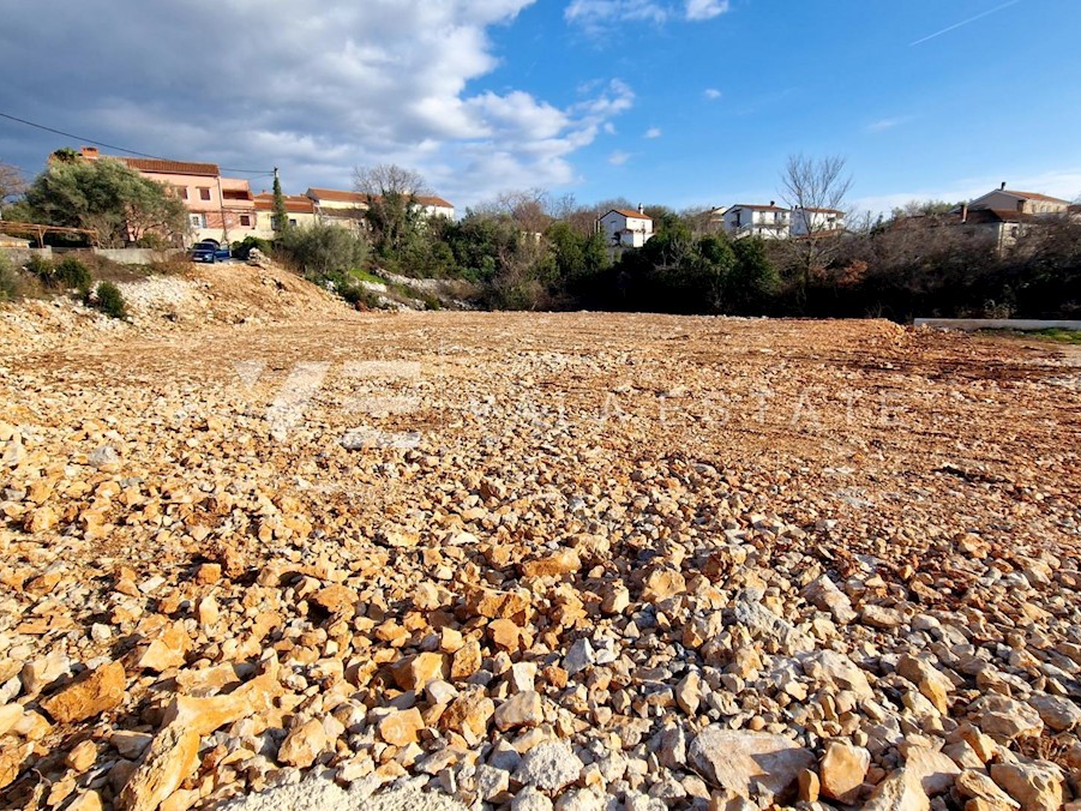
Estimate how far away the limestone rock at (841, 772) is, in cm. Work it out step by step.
Endpoints: (850, 744), (833, 799)
True size ≈ 18.2 cm
Size in the image = √((850 - 833)² + (799 - 744)²) = 58 px
Focal length ≈ 600 px
Distance = focal length × true size / size in the image = 600 × 18.2 / 58 = 188.3 cm
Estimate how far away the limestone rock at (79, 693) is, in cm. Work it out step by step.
Endpoints: (46, 713), (125, 670)
True size ≈ 32.9 cm
Size in the image = √((125 - 46)² + (713 - 670)²) = 90 px
Distance = focal length × true size / size in the image = 600 × 32.9 / 90 = 219.3 cm
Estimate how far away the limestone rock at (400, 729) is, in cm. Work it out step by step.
Endpoints: (377, 727), (424, 727)
True size ≈ 16.1 cm
Size in the image = 424 - 377 = 47 px
Distance = focal length × true size / size in the image = 600 × 16.1 / 47 = 205.5 cm
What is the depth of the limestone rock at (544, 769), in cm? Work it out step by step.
Endpoints: (517, 767), (583, 766)
True size ≈ 21.3 cm
Size in the image = √((583 - 517)² + (767 - 766)²) = 66 px
Distance = focal length × true size / size in the image = 600 × 21.3 / 66 = 193.6 cm
